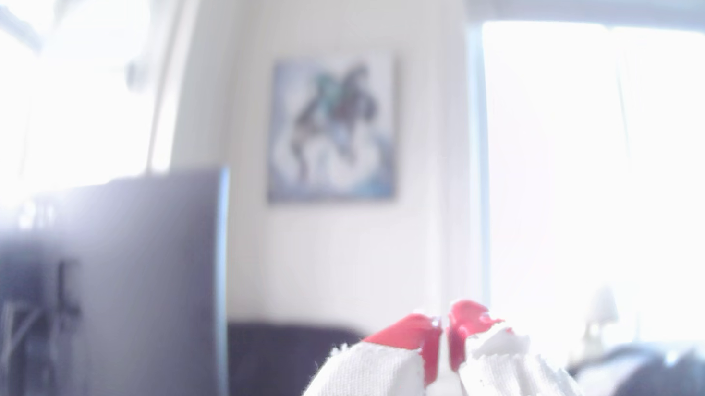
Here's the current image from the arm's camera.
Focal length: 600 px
Question: Quick one: pixel [501, 9] or pixel [73, 199], which is farther out from the camera?
Answer: pixel [501, 9]

Question: how far pixel [501, 9] from pixel [73, 199]
No need to be exact. Say it as you would aloud.
Answer: twenty-two inches

Question: Need depth of pixel [81, 206] from the camera. No need to be exact. Say it as you would aloud.
Answer: fourteen inches

Question: How far back from the lens is pixel [61, 210]? No need to be exact. Say it as you would aloud.
Answer: fourteen inches

